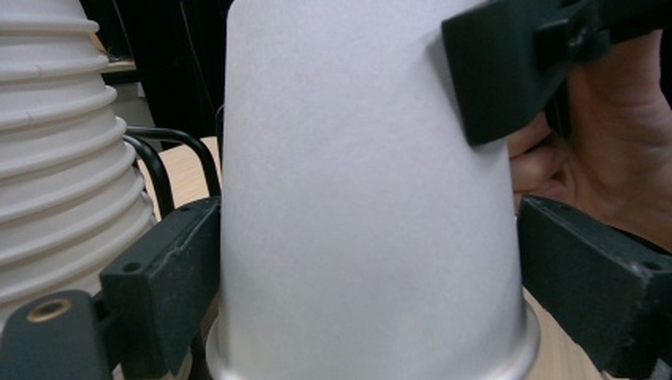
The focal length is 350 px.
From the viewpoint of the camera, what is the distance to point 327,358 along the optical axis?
2.48 inches

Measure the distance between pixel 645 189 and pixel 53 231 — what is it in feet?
0.76

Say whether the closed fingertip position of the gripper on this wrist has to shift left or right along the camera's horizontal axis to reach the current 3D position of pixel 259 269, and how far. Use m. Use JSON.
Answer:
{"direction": "left", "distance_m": 0.025}

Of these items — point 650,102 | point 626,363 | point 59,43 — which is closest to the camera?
point 626,363

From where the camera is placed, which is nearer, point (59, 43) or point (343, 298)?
point (343, 298)

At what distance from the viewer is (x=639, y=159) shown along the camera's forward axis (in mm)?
144

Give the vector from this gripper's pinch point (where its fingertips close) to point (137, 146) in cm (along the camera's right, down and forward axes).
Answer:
(-9.6, -2.7, 3.5)

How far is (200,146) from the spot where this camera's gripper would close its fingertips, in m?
0.10

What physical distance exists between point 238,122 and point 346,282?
3.7cm

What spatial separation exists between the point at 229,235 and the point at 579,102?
14.8 cm

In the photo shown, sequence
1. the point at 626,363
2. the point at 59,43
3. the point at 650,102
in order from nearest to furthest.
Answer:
the point at 626,363 → the point at 59,43 → the point at 650,102

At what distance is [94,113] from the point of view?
0.12 meters

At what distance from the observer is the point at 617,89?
5.09 inches

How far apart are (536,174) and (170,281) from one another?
150mm

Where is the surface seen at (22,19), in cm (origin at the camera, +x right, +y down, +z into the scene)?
(-8.5, -4.6, 9.2)

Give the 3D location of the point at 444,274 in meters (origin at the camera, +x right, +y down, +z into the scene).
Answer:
(0.019, 0.015, 0.061)

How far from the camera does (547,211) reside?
0.238 ft

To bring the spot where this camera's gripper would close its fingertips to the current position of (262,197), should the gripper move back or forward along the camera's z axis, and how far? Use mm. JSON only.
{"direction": "back", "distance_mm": 47}

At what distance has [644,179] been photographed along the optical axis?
0.15 m

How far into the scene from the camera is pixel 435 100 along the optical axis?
0.06m

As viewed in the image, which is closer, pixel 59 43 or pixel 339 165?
pixel 339 165

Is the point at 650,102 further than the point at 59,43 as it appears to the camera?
Yes

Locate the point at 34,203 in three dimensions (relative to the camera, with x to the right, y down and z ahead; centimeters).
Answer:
(-9.0, 0.4, 10.2)

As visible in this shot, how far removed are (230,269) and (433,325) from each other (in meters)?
0.04

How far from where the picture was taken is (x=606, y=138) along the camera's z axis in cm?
14.5

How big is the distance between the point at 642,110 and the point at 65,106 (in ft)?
0.67

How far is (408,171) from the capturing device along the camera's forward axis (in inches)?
2.34
